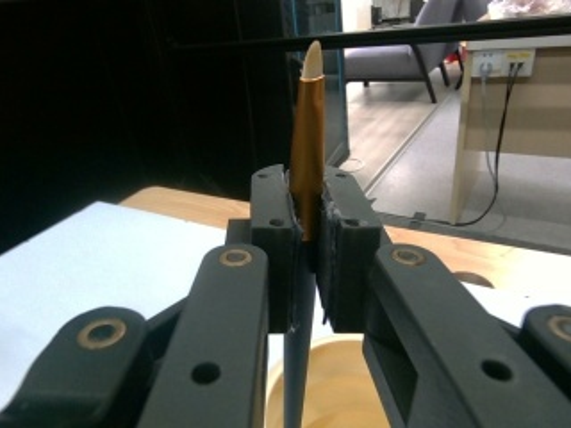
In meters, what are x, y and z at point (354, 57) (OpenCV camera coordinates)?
(0.544, -1.241, 3.086)

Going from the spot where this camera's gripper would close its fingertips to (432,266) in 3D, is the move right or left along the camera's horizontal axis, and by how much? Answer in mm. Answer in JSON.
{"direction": "right", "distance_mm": 22}

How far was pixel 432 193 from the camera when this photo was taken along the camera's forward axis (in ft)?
6.075

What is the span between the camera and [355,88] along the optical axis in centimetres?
377.0

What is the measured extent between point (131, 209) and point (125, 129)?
3.133 feet

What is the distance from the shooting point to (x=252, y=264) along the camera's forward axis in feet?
0.246

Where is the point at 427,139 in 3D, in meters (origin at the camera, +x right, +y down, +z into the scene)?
(0.880, -0.460, 2.424)

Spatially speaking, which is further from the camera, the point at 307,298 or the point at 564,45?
the point at 564,45

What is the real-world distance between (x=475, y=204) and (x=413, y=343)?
186.0 centimetres

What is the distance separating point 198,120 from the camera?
5.021 ft

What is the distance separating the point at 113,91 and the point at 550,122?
1479 millimetres

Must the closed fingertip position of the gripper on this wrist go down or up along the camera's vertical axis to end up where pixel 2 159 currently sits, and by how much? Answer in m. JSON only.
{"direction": "up", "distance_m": 0.157}

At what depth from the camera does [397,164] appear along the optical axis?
2.168 meters

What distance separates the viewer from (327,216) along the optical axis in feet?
0.298

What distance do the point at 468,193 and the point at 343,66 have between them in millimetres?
919

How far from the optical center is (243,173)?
157.8 centimetres

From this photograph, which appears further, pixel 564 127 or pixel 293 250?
pixel 564 127

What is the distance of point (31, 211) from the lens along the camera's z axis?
1.143 metres

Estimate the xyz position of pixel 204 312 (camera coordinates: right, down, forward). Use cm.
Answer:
(-1.3, 1.6, 6.2)

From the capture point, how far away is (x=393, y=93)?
3431 millimetres

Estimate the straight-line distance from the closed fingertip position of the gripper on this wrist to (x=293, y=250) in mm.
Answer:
27

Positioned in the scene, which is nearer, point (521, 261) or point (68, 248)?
point (521, 261)

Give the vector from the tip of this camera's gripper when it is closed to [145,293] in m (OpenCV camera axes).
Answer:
(-0.155, 0.078, 0.296)

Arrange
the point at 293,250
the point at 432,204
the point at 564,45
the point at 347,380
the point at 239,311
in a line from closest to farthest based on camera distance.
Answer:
the point at 239,311 < the point at 293,250 < the point at 347,380 < the point at 564,45 < the point at 432,204

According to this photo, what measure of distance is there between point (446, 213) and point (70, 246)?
1544 millimetres

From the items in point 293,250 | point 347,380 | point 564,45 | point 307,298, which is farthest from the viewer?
point 564,45

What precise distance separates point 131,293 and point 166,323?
0.375m
